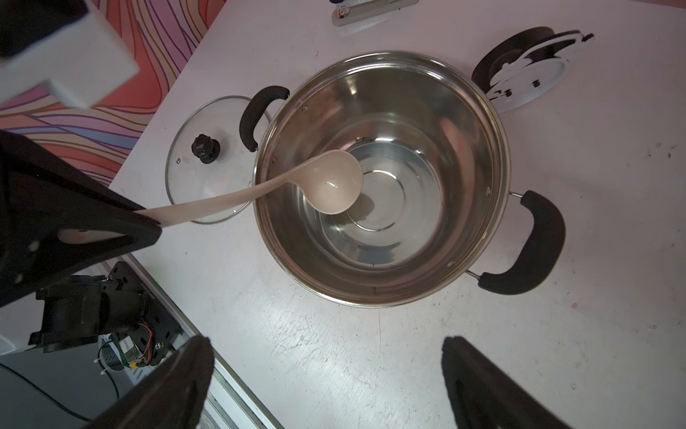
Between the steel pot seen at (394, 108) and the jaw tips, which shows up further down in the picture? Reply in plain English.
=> The jaw tips are further down in the picture.
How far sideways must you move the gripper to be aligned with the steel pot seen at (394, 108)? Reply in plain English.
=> It comes to 8 cm right.
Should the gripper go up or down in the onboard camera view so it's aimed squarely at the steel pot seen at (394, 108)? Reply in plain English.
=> Up.
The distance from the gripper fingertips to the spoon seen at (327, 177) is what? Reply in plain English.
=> Estimated at 23 cm.
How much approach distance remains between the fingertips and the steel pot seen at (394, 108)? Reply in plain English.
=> Approximately 28 cm.
